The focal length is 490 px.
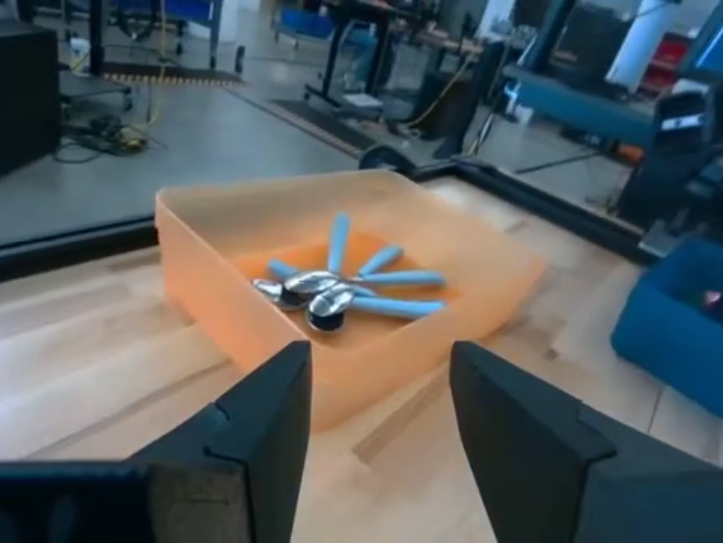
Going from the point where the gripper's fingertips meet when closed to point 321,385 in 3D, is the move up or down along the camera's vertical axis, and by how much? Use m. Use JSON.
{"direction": "down", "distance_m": 0.038}

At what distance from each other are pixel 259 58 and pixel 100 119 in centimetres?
288.8

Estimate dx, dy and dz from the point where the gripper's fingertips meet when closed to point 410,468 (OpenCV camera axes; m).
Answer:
(0.022, 0.087, 0.156)

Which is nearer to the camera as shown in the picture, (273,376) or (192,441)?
(192,441)

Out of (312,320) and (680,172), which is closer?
(312,320)

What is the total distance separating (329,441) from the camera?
26.7 cm

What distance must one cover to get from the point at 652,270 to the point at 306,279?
12.12 inches

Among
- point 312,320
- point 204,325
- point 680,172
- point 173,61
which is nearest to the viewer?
point 204,325

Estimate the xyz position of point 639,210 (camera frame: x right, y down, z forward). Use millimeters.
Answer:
(542, -119, 975)

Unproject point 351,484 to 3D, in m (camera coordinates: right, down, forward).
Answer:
(-0.005, 0.109, 0.247)

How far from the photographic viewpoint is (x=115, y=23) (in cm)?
338.8

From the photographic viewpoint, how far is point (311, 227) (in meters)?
0.444

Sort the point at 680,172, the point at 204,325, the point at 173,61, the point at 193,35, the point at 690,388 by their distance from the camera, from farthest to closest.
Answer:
the point at 193,35 > the point at 173,61 > the point at 680,172 > the point at 690,388 > the point at 204,325

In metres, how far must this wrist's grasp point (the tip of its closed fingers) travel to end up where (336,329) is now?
0.246

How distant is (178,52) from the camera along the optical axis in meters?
4.320

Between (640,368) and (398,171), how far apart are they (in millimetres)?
384

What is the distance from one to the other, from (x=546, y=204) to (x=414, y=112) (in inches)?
153.59

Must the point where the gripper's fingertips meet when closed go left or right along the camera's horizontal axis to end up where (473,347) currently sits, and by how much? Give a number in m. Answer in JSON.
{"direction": "right", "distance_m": 0.018}

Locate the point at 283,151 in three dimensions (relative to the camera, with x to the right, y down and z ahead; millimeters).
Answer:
(-526, -805, 3267)

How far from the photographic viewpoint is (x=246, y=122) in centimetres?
356.4

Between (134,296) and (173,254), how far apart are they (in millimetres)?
45

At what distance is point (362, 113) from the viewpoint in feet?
14.342

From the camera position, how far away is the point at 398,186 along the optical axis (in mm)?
490

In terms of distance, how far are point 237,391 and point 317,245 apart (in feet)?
1.233

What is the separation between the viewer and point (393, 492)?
250 mm

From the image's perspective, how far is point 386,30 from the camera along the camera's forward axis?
14.232ft

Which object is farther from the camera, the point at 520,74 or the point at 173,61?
the point at 173,61
